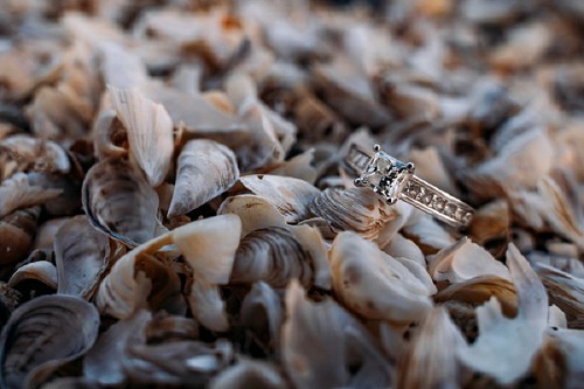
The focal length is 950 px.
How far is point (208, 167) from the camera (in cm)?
13.4
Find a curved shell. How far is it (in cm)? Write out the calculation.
Location: (376, 282)
Edge pixels: (331, 250), (425, 314)
Apparent span = sqrt((425 - 331)**2 + (314 - 250)**2) = 114 px
Actual span ~ 1.4 cm
Depth = focal length * actual span / apparent span = 950 * 1.4 / 114 = 11.7 cm
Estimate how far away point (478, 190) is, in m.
0.16
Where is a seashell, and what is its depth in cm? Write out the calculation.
Location: (511, 334)
Edge pixels: (493, 377), (530, 268)
Apparent span = sqrt((530 - 493)**2 + (377 - 268)**2) = 115 px
Actual span ~ 1.4 cm
Depth = focal length * actual span / apparent span = 950 * 1.4 / 115 = 11.6 cm
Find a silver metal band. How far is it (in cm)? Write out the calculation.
Location: (419, 194)
Edge pixels: (347, 154), (471, 221)
Apparent span = sqrt((471 - 347)**2 + (221 - 154)**2) = 141 px
Actual span ~ 2.1 cm
Depth = focal length * actual span / apparent span = 950 * 2.1 / 141 = 14.1 cm
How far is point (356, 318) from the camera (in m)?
0.12
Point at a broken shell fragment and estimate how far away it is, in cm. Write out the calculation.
Location: (202, 174)
Edge pixels: (171, 216), (223, 146)
Apparent span = sqrt((223 - 171)**2 + (216 - 146)**2) = 87 px
Actual span ~ 1.2 cm
Depth = focal length * actual span / apparent span = 950 * 1.2 / 87 = 13.1 cm
